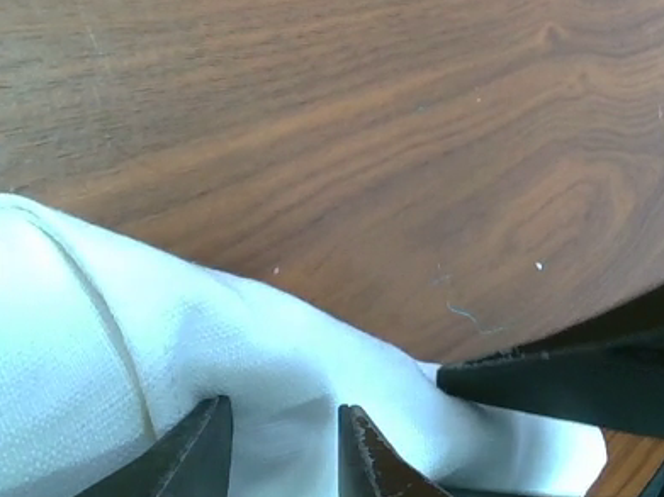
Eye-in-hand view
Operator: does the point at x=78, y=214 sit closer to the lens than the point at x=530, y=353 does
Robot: yes
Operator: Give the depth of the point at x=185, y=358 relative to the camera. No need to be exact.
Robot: The point at x=185, y=358 lies at roughly 142 mm from the camera.
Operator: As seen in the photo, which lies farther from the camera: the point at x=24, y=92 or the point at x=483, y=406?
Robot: Comparing the point at x=24, y=92 with the point at x=483, y=406, the object at greater depth is the point at x=483, y=406.
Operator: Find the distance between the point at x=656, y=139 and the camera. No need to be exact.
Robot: The point at x=656, y=139 has a depth from the camera of 383 mm.
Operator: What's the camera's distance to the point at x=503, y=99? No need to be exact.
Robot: The depth of the point at x=503, y=99 is 264 mm.
